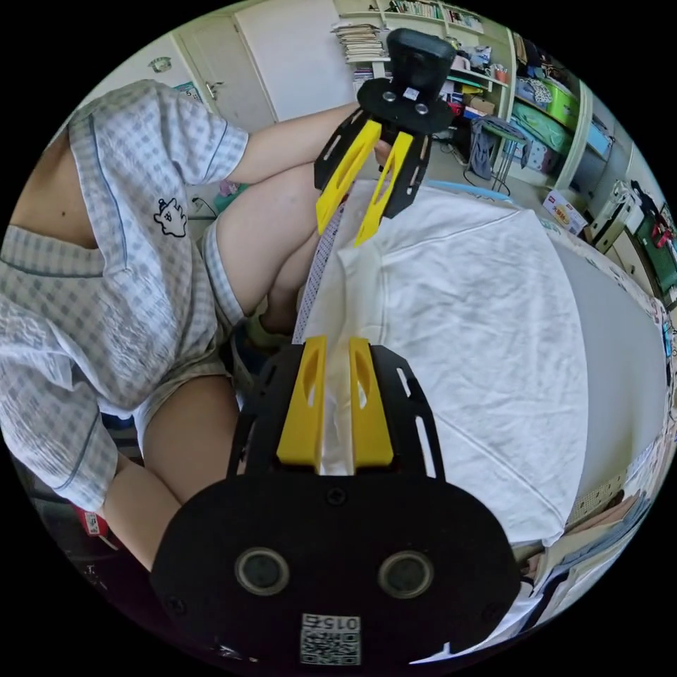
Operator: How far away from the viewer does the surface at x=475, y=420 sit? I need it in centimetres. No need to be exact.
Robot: 20
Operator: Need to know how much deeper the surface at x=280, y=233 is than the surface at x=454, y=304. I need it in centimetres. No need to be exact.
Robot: 9
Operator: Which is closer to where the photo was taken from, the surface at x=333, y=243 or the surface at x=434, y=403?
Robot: surface at x=434, y=403
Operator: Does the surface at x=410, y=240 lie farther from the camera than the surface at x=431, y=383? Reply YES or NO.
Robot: YES.
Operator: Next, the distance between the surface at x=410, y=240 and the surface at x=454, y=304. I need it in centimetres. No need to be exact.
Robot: 13
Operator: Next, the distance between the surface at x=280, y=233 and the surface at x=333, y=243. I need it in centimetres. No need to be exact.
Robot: 11
